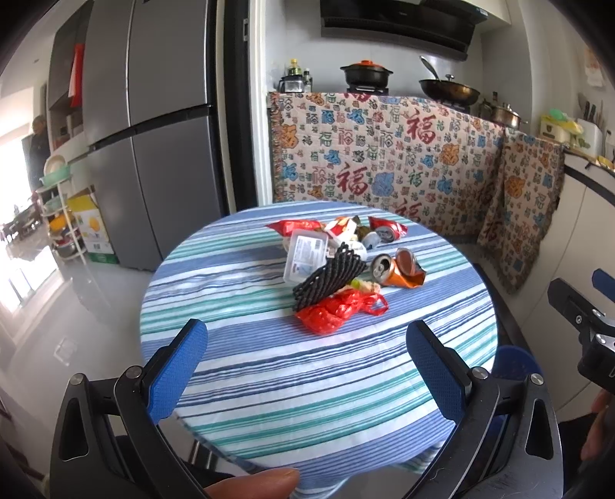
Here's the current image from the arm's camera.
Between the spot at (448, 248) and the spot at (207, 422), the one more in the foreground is the spot at (207, 422).
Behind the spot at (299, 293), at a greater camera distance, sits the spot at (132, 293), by 74 cm.
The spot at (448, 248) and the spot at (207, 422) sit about 58 cm from each other.
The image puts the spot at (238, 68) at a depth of 58 cm.
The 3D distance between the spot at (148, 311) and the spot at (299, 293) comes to 26 cm.
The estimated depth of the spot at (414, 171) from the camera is 80 cm.
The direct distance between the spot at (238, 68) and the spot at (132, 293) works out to 124 cm.
